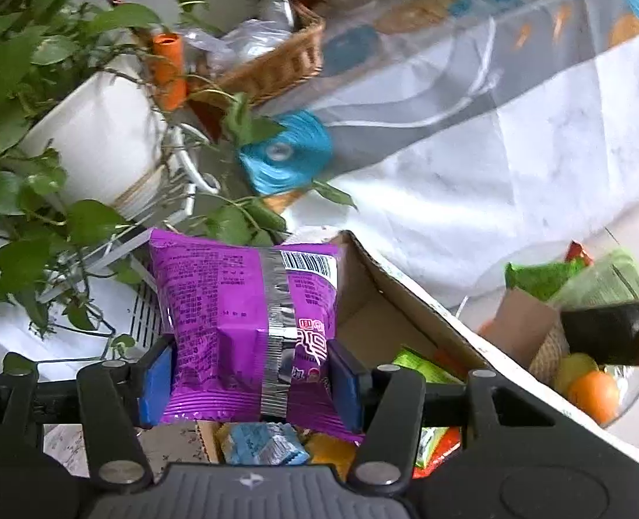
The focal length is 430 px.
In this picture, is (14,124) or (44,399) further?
(14,124)

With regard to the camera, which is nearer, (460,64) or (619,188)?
(460,64)

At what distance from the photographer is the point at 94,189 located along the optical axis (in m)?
0.384

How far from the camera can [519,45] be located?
424 mm

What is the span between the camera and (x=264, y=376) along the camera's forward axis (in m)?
0.124

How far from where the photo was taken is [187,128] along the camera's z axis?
0.466 metres

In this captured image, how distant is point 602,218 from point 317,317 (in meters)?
0.690

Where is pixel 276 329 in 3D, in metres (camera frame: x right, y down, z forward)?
(-0.012, 0.020, 0.122)

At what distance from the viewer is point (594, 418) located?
1.144 ft

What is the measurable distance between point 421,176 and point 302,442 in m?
0.368

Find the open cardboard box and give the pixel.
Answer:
(403, 308)

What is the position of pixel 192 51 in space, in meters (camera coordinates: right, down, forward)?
(-0.150, -0.257, 0.473)

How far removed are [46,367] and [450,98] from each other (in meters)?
0.596

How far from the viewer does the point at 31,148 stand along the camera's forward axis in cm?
33.1

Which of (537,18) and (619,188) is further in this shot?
(619,188)

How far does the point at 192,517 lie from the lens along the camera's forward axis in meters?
0.046

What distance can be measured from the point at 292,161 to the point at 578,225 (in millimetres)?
477

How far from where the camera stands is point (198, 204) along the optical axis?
43.7 cm
